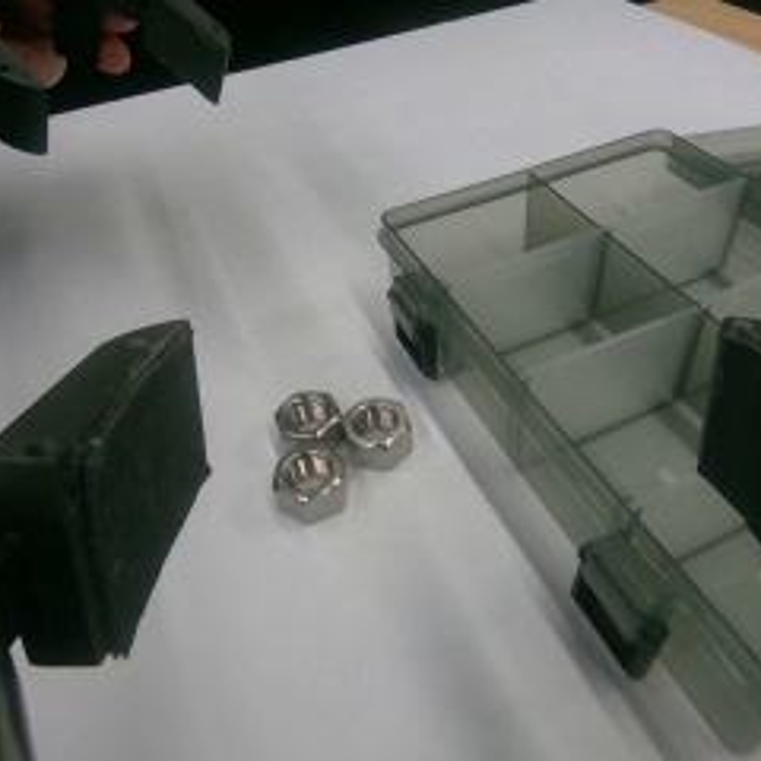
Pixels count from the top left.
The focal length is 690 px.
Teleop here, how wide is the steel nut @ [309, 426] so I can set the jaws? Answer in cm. 2 cm
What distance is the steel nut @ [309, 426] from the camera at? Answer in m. 0.22 m
